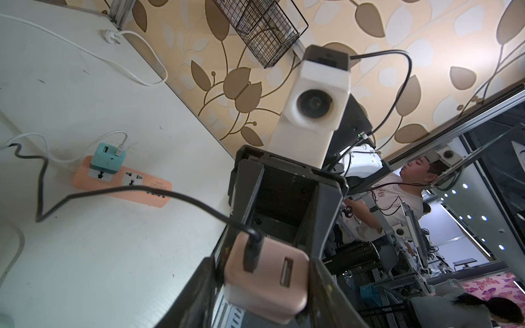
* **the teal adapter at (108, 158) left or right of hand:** left
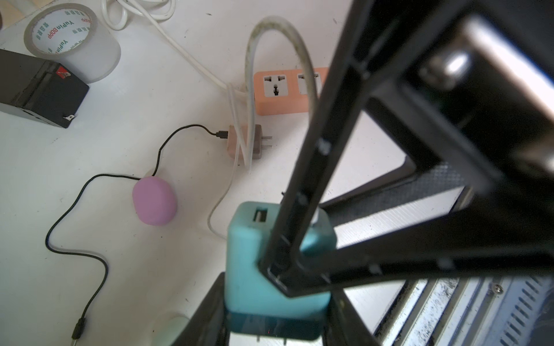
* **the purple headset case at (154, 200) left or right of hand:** left
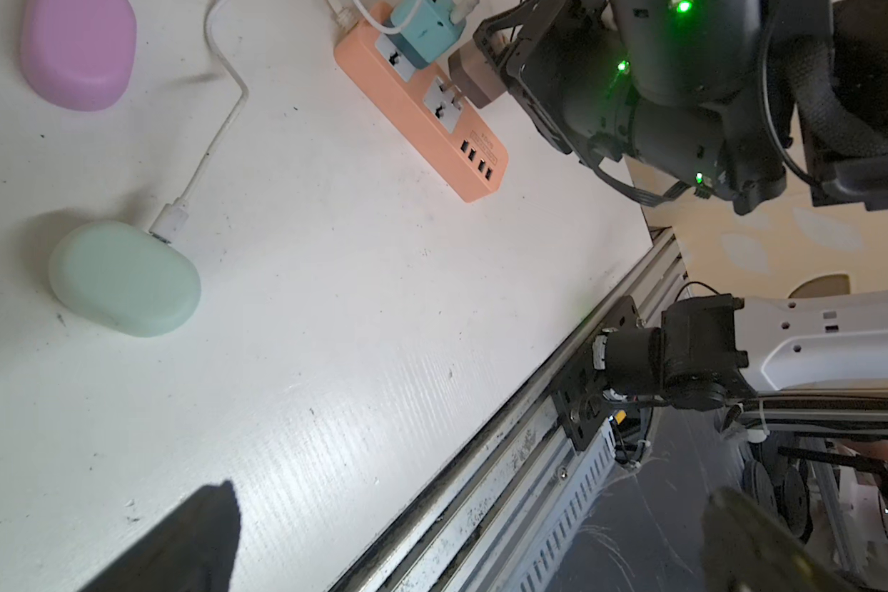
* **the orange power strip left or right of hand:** left
